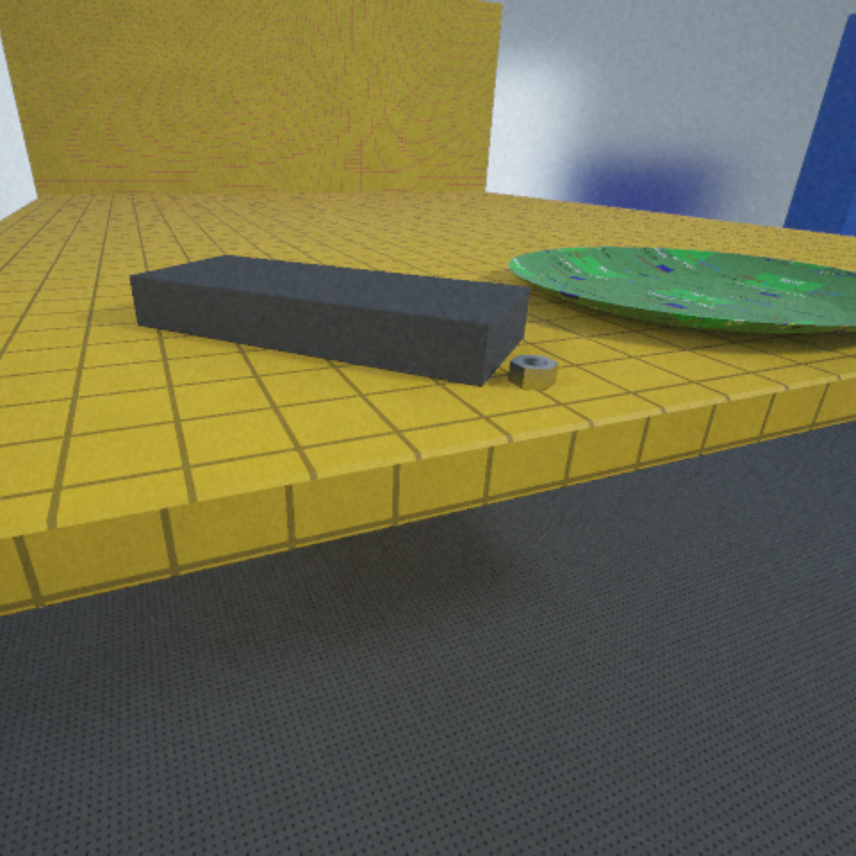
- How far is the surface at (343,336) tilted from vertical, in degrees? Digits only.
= 0
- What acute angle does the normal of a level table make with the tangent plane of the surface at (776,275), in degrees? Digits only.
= 71
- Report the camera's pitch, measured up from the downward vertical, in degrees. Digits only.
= 64
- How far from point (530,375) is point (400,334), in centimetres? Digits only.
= 6.3
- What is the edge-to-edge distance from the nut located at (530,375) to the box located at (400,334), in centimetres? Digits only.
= 0.8
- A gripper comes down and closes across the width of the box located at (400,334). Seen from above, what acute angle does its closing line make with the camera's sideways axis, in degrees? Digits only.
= 70
